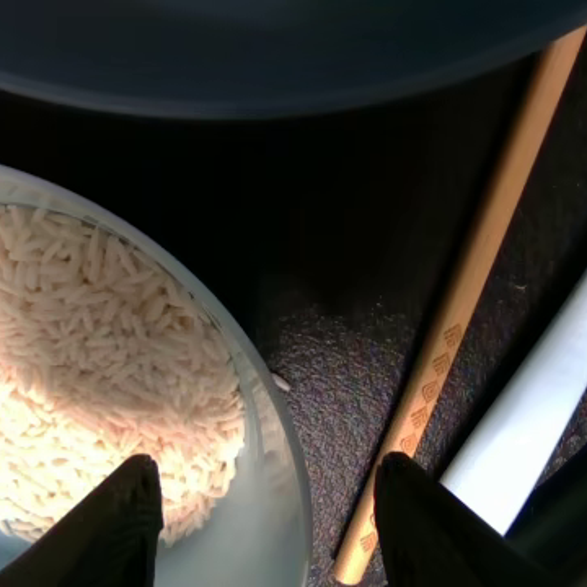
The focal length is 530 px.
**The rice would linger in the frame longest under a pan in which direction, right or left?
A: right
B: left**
B

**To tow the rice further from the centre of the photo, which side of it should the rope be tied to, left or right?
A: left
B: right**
A

